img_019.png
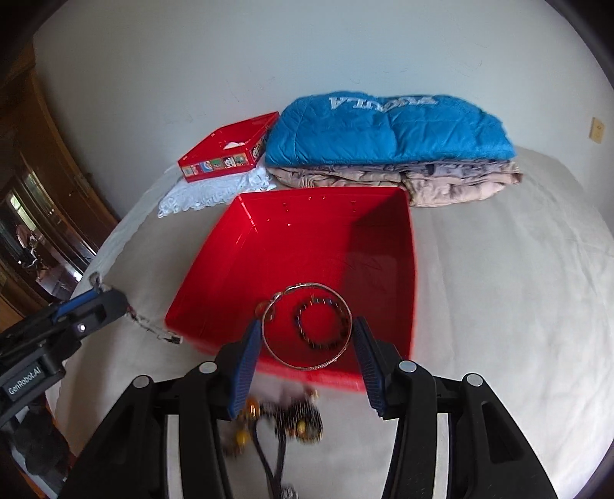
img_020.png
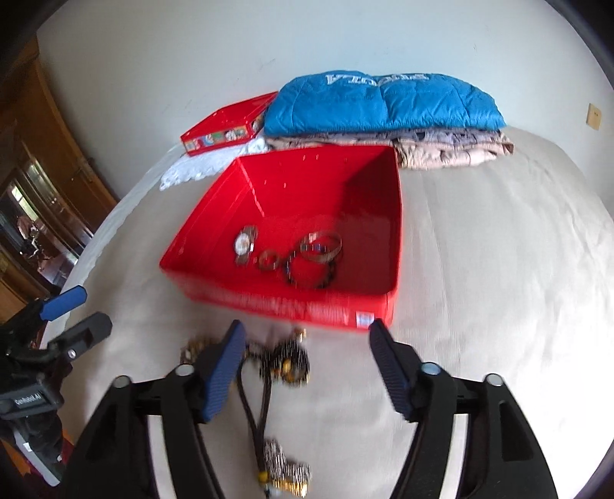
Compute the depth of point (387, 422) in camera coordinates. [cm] 15.5cm.
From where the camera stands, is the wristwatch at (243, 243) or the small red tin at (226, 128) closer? The wristwatch.
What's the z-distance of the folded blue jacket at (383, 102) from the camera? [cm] 33.0cm.
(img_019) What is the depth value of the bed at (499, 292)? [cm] 21.8cm.
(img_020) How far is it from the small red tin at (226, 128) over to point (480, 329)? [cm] 60.2cm.
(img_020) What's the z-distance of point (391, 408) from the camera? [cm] 16.1cm.
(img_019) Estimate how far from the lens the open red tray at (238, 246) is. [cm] 36.0cm.
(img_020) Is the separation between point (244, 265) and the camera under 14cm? No.
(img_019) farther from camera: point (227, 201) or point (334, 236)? Point (227, 201).
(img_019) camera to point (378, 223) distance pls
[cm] 32.6cm.
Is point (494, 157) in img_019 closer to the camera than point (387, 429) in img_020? No.
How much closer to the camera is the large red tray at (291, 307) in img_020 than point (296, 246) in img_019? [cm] 14.3cm.
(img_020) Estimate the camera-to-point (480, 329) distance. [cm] 17.7cm.
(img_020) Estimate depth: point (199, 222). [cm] 29.2cm.
